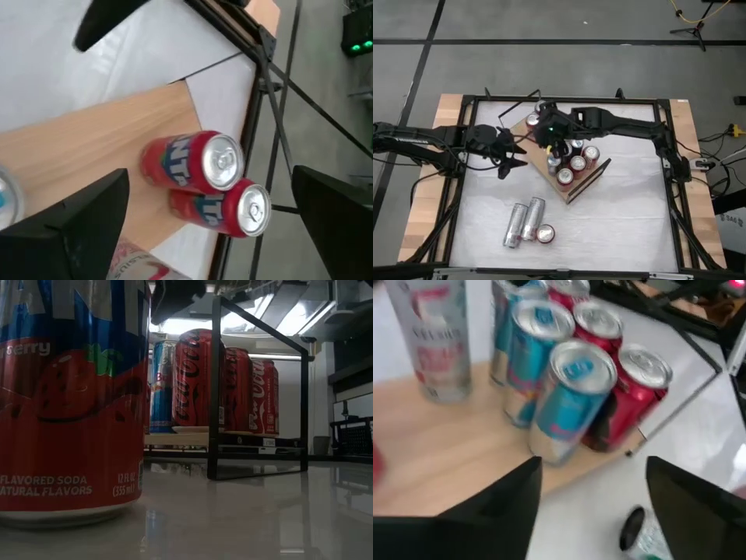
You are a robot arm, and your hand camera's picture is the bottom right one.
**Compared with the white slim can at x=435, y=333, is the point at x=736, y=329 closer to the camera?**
no

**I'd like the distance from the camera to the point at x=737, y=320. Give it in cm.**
60.5

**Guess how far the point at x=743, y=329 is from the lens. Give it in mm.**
576

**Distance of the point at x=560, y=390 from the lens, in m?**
0.185

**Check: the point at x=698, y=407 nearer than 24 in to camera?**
yes

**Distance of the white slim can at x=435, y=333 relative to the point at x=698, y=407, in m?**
0.461

